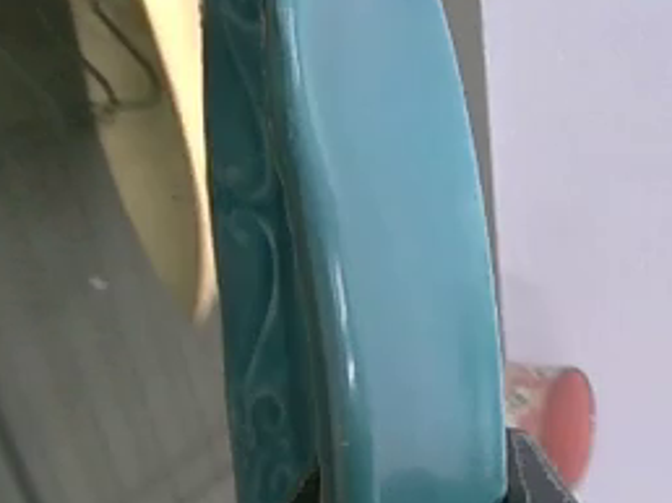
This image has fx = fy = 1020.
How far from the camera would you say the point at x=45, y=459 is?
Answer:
approx. 48.1 cm
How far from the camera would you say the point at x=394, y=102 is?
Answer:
approx. 11.0 cm
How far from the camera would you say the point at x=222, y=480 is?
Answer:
approx. 57.3 cm
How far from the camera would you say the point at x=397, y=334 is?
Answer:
approx. 10.3 cm
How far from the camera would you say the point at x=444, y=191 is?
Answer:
approx. 11.2 cm
